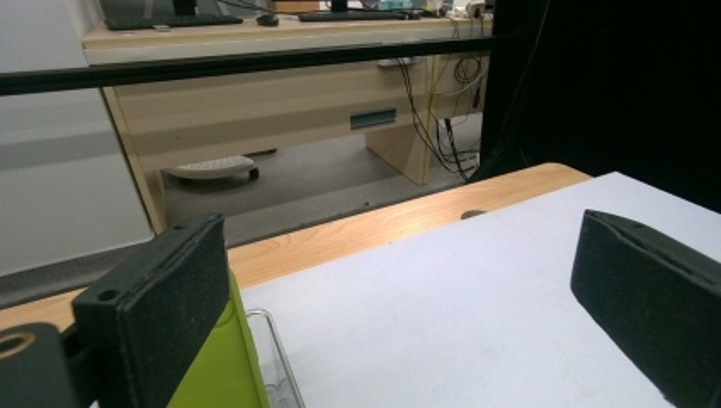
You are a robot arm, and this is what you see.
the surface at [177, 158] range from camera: 129 centimeters
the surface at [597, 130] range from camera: 127 centimeters
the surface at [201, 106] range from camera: 124 centimeters
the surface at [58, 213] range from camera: 116 centimeters
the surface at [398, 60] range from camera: 144 centimeters
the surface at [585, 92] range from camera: 127 centimeters
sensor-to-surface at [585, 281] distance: 9 centimeters
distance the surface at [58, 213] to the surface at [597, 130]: 181 centimeters
